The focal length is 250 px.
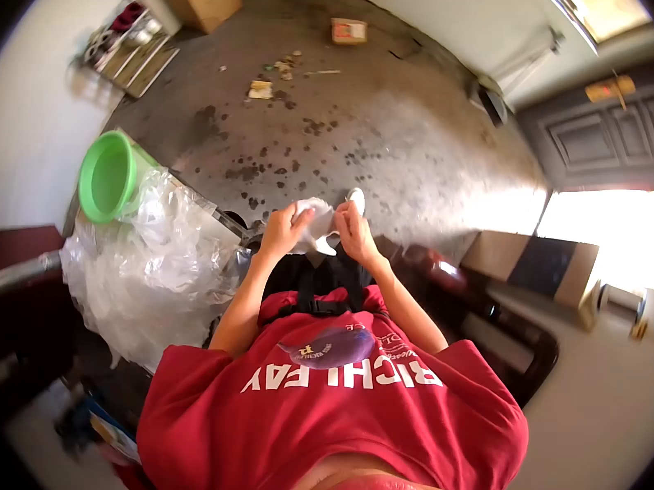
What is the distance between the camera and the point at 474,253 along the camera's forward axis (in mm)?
1303

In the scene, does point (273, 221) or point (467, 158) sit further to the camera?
point (467, 158)

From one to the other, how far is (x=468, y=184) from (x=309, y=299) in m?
1.351

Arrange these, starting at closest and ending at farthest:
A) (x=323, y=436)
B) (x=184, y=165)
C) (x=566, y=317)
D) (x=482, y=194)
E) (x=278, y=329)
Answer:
1. (x=323, y=436)
2. (x=278, y=329)
3. (x=566, y=317)
4. (x=184, y=165)
5. (x=482, y=194)

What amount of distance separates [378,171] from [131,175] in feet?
3.936

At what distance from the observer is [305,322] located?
400 mm

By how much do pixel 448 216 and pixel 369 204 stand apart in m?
0.493

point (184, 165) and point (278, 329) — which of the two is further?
point (184, 165)

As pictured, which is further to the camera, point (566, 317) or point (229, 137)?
point (229, 137)

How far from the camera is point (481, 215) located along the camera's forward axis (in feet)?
4.509

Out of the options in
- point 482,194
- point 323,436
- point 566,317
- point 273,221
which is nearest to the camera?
point 323,436

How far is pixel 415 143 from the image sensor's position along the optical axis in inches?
52.05

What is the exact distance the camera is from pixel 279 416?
0.202 metres

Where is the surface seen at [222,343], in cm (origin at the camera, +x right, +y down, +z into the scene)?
(-17.8, 16.9, 38.0)

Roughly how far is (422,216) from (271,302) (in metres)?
1.142

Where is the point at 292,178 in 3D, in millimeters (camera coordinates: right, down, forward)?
(-186, -357, 1326)

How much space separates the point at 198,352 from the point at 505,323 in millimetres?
1086

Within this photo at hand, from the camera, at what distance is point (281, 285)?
0.596 m

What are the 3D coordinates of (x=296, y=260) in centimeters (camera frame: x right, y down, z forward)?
(-8.0, 4.2, 66.8)

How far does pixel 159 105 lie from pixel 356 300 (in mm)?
1568

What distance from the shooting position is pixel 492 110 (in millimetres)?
1195

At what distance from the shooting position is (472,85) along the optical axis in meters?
1.208

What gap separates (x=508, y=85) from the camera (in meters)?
1.024
